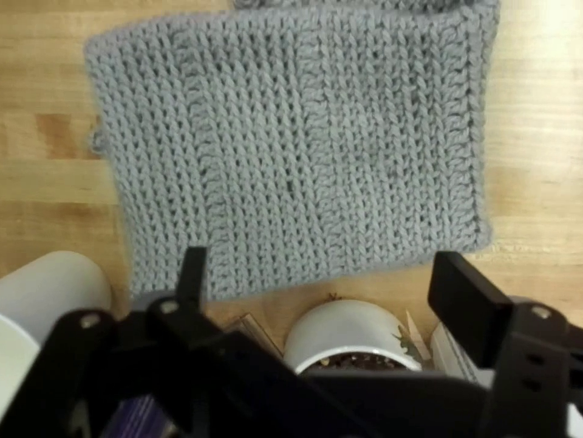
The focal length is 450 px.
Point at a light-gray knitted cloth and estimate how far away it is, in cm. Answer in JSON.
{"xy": [289, 132], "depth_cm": 22.5}
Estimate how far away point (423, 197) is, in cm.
22.4
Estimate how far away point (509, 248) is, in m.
0.24
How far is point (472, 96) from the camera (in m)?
0.21
